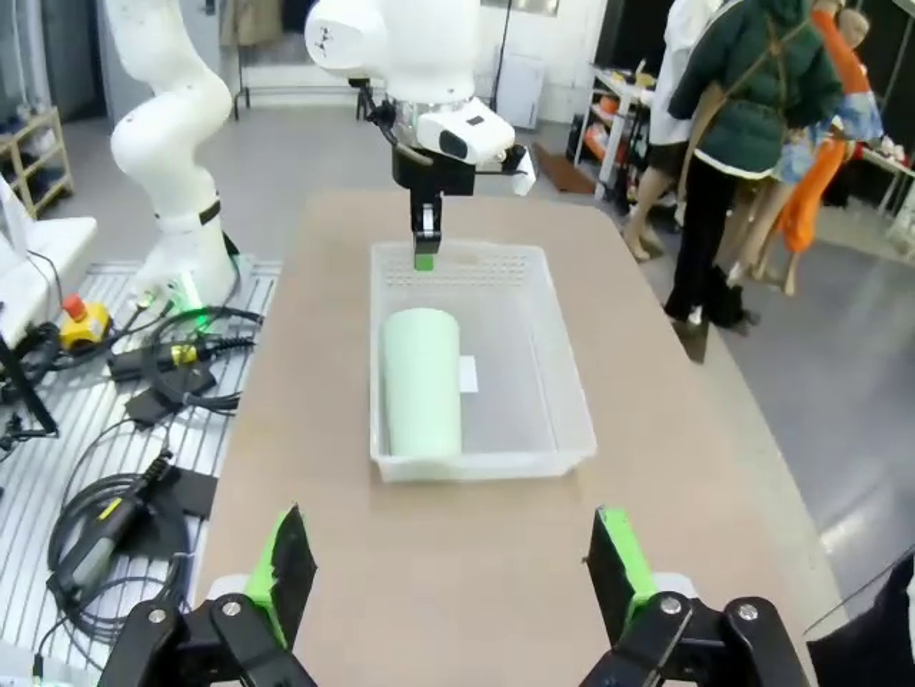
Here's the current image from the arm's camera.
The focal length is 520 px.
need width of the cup Something like 7.2 cm.
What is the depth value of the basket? Looks like 55.9 cm.
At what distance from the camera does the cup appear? Approximately 48.9 cm.
